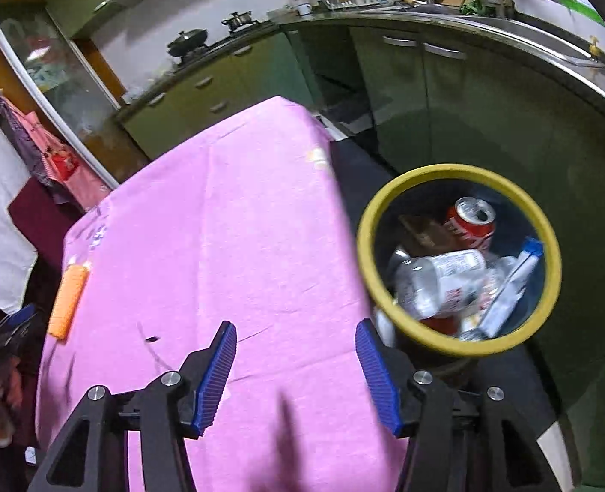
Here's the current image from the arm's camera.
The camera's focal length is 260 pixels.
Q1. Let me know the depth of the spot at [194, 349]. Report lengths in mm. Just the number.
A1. 208

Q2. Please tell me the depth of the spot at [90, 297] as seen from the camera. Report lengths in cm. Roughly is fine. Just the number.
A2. 32

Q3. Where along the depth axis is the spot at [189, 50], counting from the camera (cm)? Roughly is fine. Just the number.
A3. 137

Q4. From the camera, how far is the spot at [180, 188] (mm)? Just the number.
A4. 378

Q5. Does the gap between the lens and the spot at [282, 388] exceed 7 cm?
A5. Yes

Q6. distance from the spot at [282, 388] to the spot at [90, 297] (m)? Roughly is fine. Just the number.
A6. 0.36

